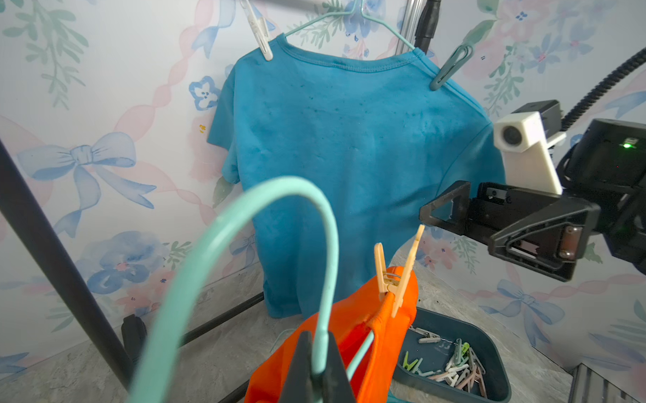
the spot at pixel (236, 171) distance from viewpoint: 462 mm
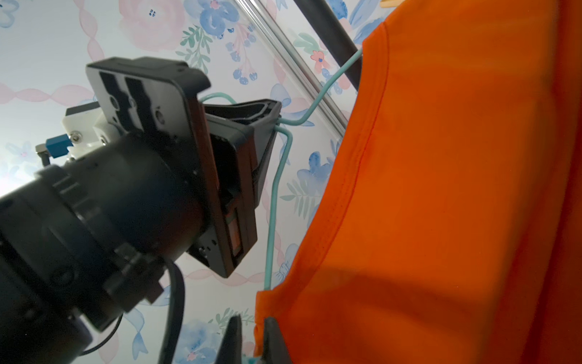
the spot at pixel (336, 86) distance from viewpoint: 659 mm
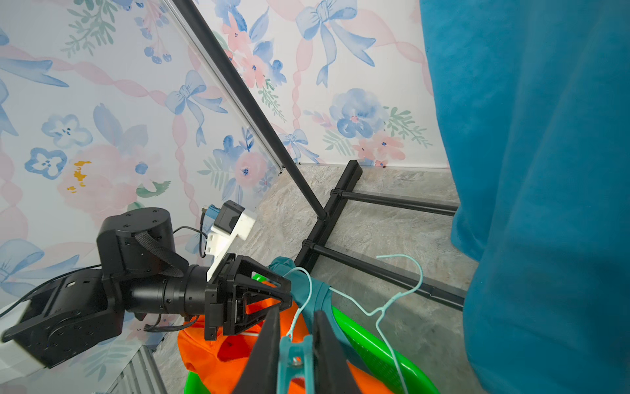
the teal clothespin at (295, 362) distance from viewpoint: 78 mm
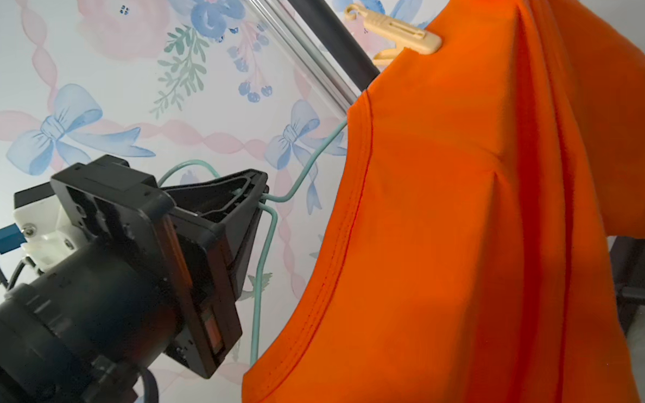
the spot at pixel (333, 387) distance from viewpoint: 149 mm
